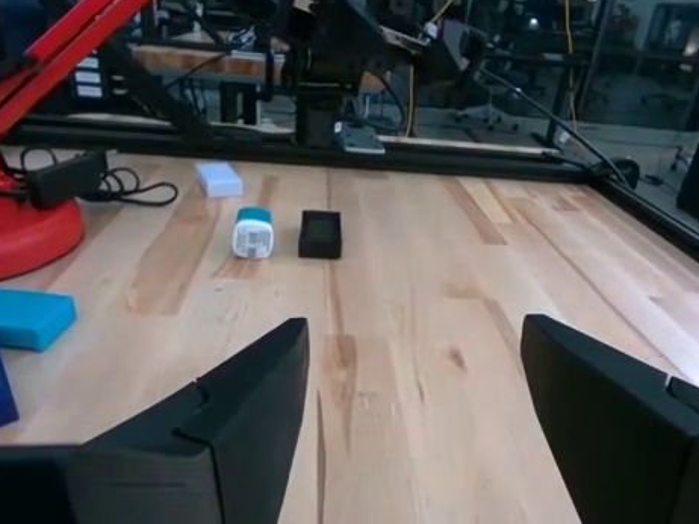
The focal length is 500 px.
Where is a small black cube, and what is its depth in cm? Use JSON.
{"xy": [319, 238], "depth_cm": 39.5}
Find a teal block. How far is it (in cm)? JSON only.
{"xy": [27, 317], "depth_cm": 26.6}
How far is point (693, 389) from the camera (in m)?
0.071
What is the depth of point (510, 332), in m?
0.329
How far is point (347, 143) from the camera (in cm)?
61.8
